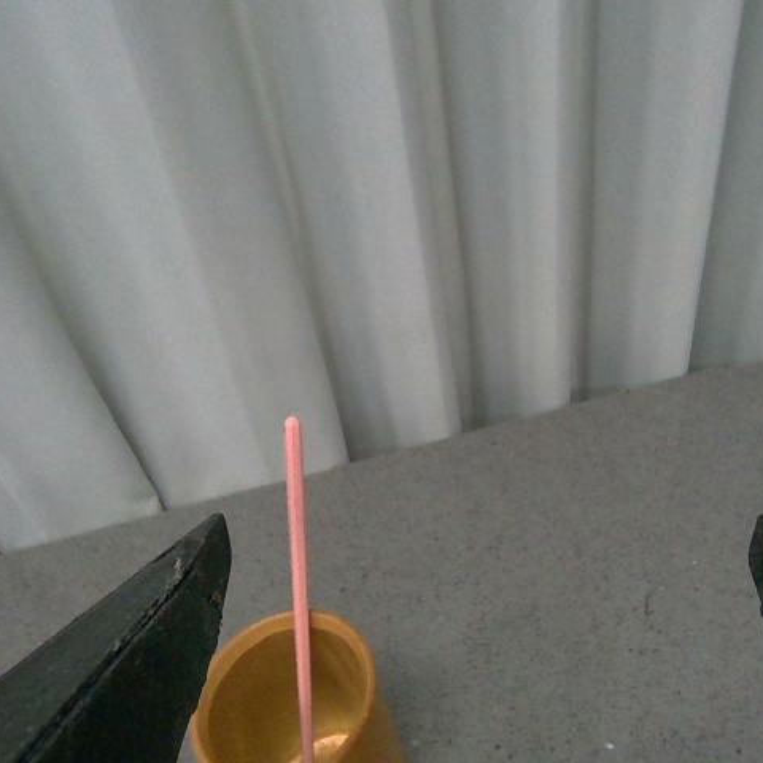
After going 14 centimeters forward, am I still short of the cup? (Y/N)
N.
From the jaws, how far left or right is the cup?
Left 9.5 centimeters.
